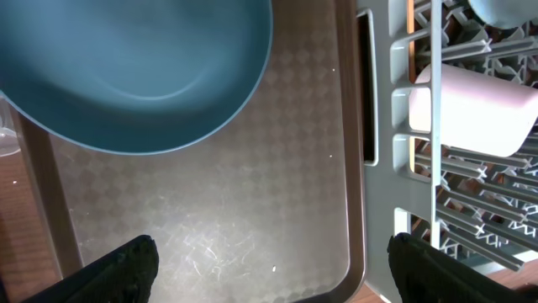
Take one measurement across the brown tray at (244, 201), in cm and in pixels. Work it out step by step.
Actual span ≈ 30.5 cm
Opposite edges: (27, 157), (360, 149)
Apparent span = √((360 − 27)² + (157 − 149)²) = 333 px
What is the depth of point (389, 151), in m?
0.256
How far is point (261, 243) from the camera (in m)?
0.293
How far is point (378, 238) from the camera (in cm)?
29.2
